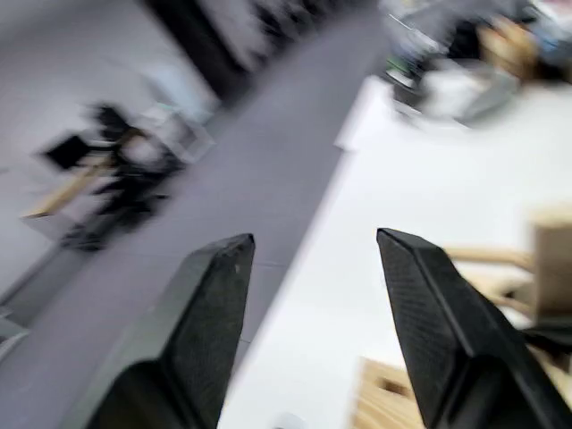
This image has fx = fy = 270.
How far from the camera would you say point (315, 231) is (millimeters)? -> 641
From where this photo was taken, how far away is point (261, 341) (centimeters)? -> 50.8
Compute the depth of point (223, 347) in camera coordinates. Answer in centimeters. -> 7.1
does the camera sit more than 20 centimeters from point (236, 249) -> no
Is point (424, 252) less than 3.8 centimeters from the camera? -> no
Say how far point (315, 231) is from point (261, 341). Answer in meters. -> 0.269
